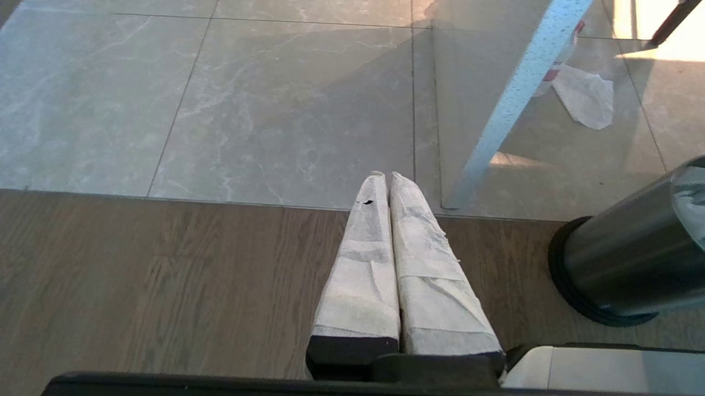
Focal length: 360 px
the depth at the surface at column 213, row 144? 87.5 centimetres.
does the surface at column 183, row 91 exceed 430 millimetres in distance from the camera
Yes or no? Yes.
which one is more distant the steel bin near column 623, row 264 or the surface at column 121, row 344 The surface at column 121, row 344.
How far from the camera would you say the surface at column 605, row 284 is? 64.4 centimetres.
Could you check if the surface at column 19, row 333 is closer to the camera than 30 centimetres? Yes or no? No.
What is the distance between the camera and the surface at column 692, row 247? 47.3 centimetres.
